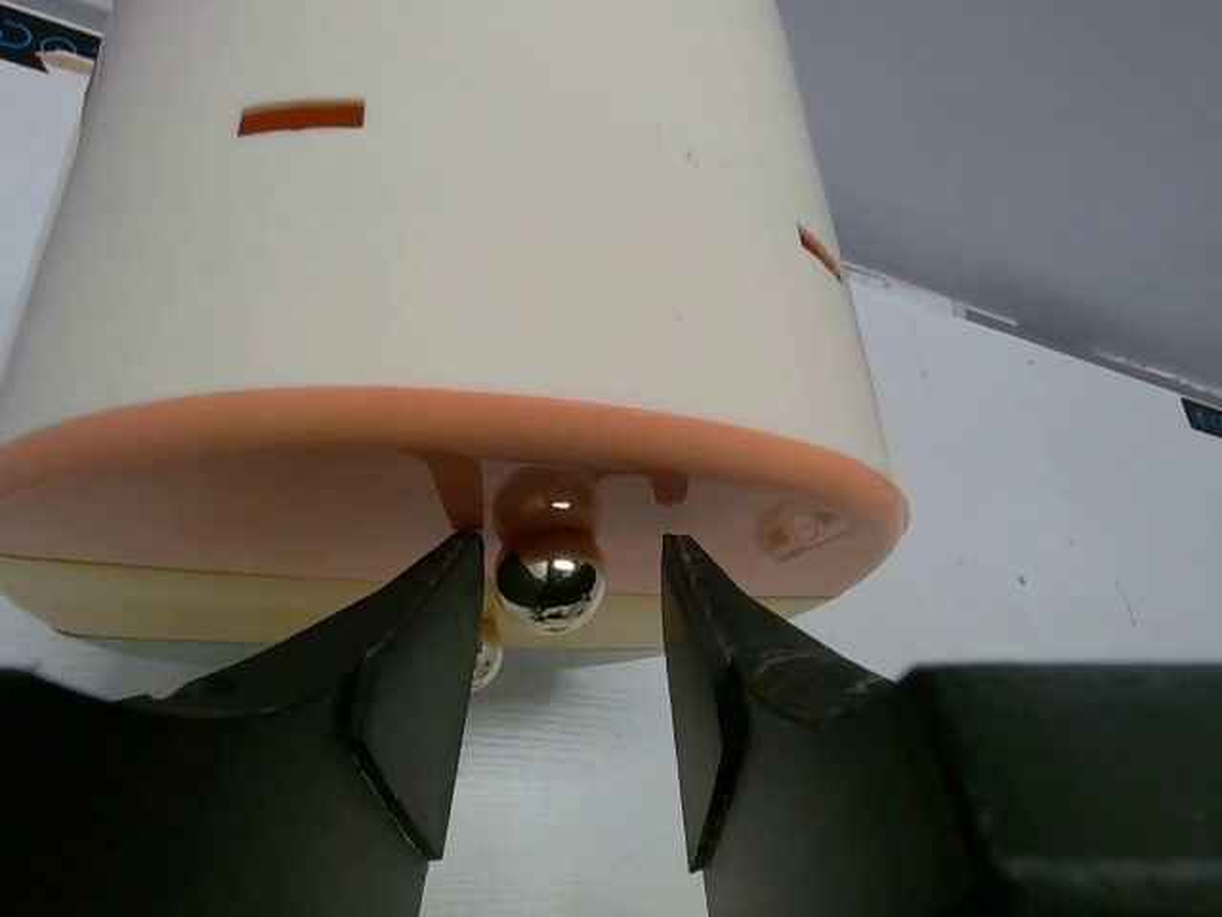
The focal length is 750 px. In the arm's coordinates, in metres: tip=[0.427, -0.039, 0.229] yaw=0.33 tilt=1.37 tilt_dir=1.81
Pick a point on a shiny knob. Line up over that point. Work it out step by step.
Shiny knob: pixel (550, 574)
Going straight down, the gripper lands at: (569, 550)
Offset right in the image: about -0.007 m
Offset up in the image: about -0.008 m
Image right, in the arm's axes = (cos(yaw), sin(yaw)) = (cos(0.33), sin(0.33)) = (0.946, 0.324)
Image up, in the arm's axes = (-sin(yaw), cos(yaw)) = (-0.324, 0.946)
Move = offset right * image right + offset up * image up = -0.007 * (0.946, 0.324) + (-0.008) * (-0.324, 0.946) = (-0.004, -0.010) m
Target = tip + move = (0.427, -0.039) + (-0.004, -0.010) = (0.423, -0.049) m
Distance to move = sqrt((-0.004)^2 + (-0.010)^2) = 0.011 m
Lined up to begin with (within 0.02 m)? 0.011 < 0.02, so yes
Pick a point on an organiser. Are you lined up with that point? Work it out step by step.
Organiser: pixel (440, 249)
Going straight down, the gripper lands at: (569, 550)
Offset right in the image: about -0.039 m
Offset up in the image: about 0.032 m
Image right, in the arm's axes = (cos(yaw), sin(yaw)) = (cos(0.33), sin(0.33)) = (0.946, 0.324)
Image up, in the arm's axes = (-sin(yaw), cos(yaw)) = (-0.324, 0.946)
Move = offset right * image right + offset up * image up = -0.039 * (0.946, 0.324) + 0.032 * (-0.324, 0.946) = (-0.047, 0.018) m
Target = tip + move = (0.427, -0.039) + (-0.047, 0.018) = (0.380, -0.021) m
Distance to move = sqrt((-0.047)^2 + 0.018^2) = 0.050 m
Lined up (within 0.02 m)? 0.050 >= 0.02, so no
